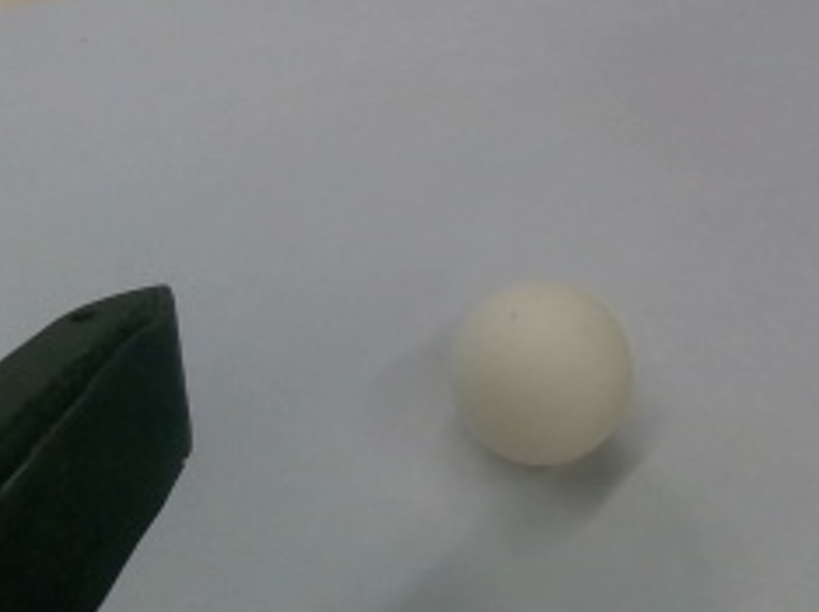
[request] Tell me the width of the white ball in the real world.
[reply] around 0.039 meters
[request] Give me the range from the camera to the white ball.
[reply] around 0.152 meters
